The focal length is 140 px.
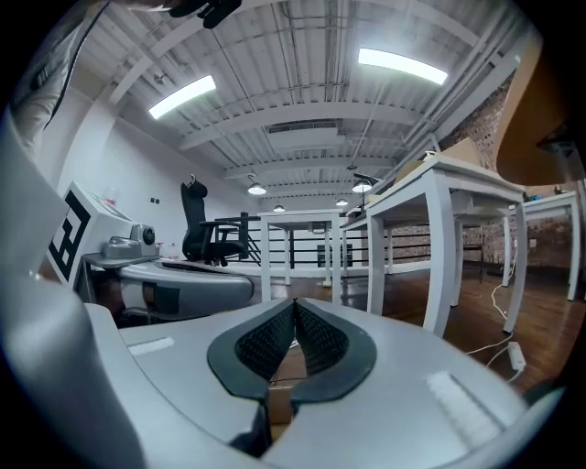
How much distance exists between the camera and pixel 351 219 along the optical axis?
1471mm

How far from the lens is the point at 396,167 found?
3.21 m

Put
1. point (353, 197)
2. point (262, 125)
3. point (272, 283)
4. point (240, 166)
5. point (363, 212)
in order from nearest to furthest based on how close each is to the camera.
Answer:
point (363, 212)
point (272, 283)
point (262, 125)
point (240, 166)
point (353, 197)

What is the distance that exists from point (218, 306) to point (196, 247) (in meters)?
1.22

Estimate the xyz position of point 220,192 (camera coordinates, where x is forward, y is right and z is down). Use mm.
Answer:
(4169, -2467, -1255)

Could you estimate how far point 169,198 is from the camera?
2.38m

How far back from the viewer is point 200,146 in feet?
9.47

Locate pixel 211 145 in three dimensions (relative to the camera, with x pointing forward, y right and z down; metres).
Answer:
(2.963, -2.200, -2.252)

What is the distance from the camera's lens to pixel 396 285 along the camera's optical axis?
1.33 m

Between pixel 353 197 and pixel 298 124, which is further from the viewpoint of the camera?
pixel 353 197

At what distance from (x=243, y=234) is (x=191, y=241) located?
236.7 cm

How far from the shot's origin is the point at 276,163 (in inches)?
160.75

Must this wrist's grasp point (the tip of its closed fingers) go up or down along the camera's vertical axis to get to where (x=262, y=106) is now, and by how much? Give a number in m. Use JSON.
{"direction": "up", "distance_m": 2.388}

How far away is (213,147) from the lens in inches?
121.85

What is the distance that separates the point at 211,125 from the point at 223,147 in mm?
995

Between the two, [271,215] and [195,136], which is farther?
[195,136]

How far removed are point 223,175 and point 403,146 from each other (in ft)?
17.81

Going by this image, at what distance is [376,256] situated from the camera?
28.57 inches

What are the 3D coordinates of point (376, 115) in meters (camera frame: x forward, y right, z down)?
(1.829, 1.479, -2.067)

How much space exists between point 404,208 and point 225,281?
2.286ft

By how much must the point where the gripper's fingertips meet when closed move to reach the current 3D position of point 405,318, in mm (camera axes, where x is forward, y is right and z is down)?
(581, 753, 540)

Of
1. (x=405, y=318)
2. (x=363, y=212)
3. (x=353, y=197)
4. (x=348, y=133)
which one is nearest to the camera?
(x=405, y=318)

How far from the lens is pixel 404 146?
2.51m

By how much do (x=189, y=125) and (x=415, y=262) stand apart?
205.87 inches

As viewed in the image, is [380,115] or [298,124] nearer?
[380,115]

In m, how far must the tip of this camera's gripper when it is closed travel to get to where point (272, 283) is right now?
1.78

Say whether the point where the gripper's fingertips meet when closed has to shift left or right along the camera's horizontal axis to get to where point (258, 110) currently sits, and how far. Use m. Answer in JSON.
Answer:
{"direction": "left", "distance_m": 0.689}
